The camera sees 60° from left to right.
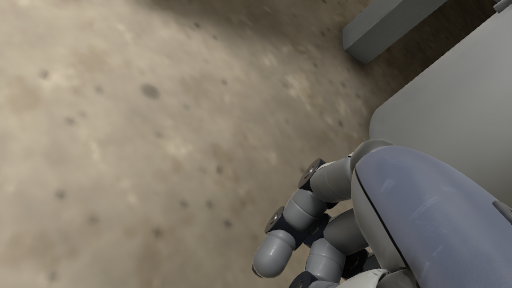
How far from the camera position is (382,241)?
0.348 ft

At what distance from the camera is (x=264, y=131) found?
43.3 cm

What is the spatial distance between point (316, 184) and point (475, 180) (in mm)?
319

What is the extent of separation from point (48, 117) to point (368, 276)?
27.6 centimetres

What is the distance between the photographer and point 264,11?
532 millimetres

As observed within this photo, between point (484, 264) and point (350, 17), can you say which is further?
point (350, 17)

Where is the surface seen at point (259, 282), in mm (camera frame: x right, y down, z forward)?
(3, 108, 347)

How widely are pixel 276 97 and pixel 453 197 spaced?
0.37 meters

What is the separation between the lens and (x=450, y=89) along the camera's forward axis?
441mm

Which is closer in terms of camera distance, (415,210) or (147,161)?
(415,210)

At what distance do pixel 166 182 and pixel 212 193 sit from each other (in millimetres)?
40

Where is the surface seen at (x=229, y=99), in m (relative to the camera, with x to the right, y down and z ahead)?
(-0.025, -0.042, 0.426)

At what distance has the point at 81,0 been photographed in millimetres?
379

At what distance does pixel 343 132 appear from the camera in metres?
0.51

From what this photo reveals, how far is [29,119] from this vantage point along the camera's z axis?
11.93 inches

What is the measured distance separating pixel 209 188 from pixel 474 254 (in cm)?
28.9

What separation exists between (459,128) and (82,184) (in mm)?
339

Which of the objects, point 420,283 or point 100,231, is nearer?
point 420,283

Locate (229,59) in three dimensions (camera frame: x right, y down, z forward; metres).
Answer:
(-0.027, -0.086, 0.453)

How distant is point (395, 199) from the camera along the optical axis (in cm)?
10.9

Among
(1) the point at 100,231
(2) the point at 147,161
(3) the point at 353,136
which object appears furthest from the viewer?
(3) the point at 353,136

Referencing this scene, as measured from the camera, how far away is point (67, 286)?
0.878 feet

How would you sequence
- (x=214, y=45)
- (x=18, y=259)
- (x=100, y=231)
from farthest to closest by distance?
(x=214, y=45) > (x=100, y=231) > (x=18, y=259)
